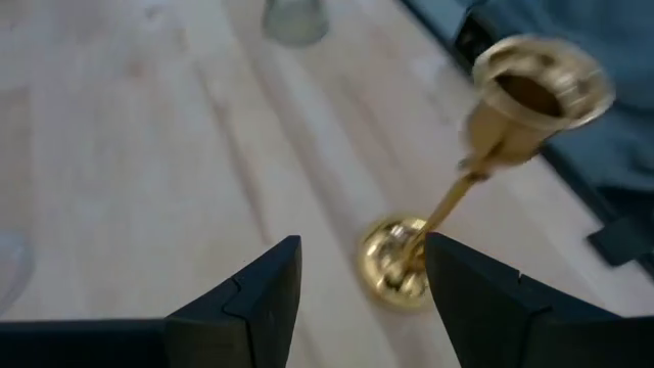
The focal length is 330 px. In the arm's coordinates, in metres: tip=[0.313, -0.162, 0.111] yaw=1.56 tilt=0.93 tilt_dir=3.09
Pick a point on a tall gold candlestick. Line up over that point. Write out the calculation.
Tall gold candlestick: at (542, 82)
Where the gripper would land: (336, 318)
Gap right in the picture ≈ 0.045 m
Gap up in the picture ≈ 0.028 m
Picture right, in the arm's axes = (cos(yaw), sin(yaw)) = (cos(1.56), sin(1.56)) = (0.011, 1.000)
Picture up, in the arm's axes = (-sin(yaw), cos(yaw)) = (-1.000, 0.011)
Move = gap right × picture right + gap up × picture up = 0.045 × (0.011, 1.000) + 0.028 × (-1.000, 0.011) = (-0.028, 0.045) m
Goal = tip + move = (0.313, -0.162) + (-0.028, 0.045) = (0.285, -0.117) m
Length of the move = √((-0.028)² + 0.045²) = 0.053 m
Lined up before moving (within 0.02 m)? 0.053 ≥ 0.02, so no
